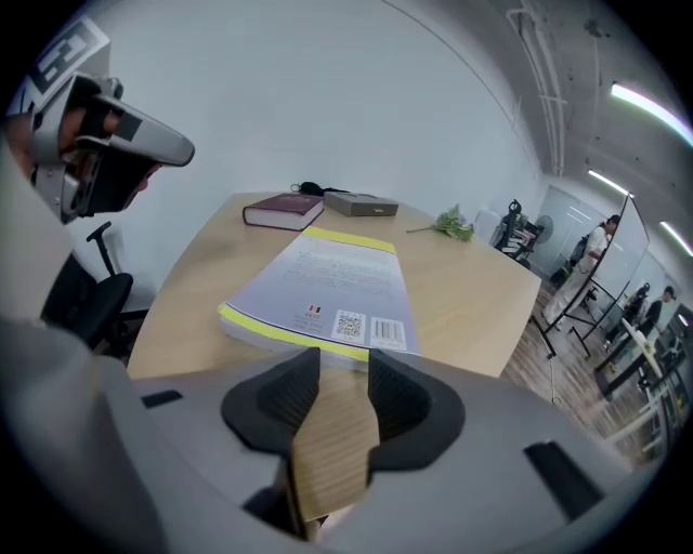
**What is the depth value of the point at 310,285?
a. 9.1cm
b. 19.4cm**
b.

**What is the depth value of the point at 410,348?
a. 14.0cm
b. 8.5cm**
a.

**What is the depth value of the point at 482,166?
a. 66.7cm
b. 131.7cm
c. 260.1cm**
b.

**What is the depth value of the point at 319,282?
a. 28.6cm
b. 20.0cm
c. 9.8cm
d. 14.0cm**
b.

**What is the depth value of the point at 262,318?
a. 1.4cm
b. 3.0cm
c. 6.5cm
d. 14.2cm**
d.

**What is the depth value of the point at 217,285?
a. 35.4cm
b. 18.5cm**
b.

